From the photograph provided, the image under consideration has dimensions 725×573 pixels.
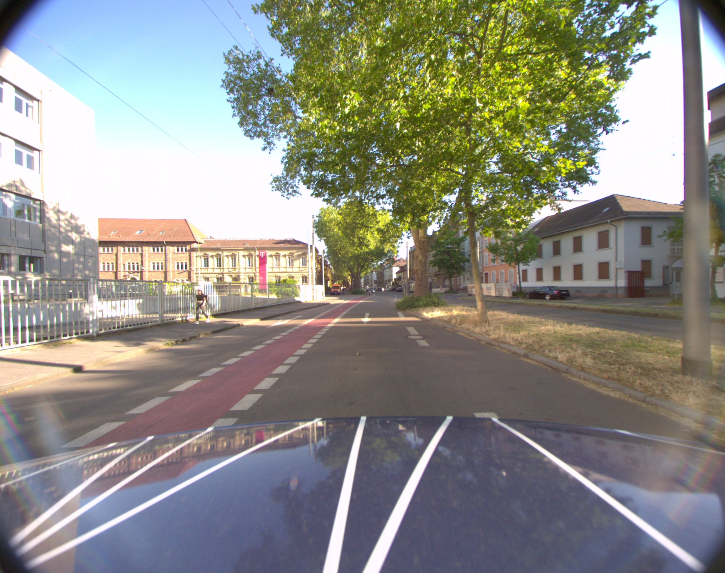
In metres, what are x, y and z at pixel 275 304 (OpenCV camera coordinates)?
(-7.59, 1.32, 21.92)

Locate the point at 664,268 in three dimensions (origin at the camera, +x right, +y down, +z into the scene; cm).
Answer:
(2962, -204, 2510)

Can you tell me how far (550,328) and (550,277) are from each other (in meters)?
31.7

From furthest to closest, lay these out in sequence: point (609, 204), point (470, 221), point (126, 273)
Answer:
point (126, 273) > point (609, 204) > point (470, 221)

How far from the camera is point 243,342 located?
28.4 feet

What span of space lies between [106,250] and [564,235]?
7784 cm

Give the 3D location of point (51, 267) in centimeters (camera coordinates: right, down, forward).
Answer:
(-2971, -209, 2424)

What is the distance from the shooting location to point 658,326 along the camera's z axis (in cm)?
989

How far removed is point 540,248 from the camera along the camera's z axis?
1379 inches

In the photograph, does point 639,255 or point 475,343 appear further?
point 639,255

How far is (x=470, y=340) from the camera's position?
24.1ft

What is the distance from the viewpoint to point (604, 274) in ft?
87.4

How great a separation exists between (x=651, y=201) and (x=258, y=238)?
206 ft

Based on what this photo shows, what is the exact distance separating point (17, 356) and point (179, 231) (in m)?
57.4

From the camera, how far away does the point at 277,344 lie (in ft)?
26.0

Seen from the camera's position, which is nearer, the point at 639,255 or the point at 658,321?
the point at 658,321

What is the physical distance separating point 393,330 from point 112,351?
28.0 ft

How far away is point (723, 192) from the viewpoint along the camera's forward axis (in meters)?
14.6

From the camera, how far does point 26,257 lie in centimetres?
2262

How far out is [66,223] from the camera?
83.8ft

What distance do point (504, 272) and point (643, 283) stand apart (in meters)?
18.5

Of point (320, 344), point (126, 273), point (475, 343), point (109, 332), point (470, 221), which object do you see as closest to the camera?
point (475, 343)

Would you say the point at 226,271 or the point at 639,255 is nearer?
the point at 639,255
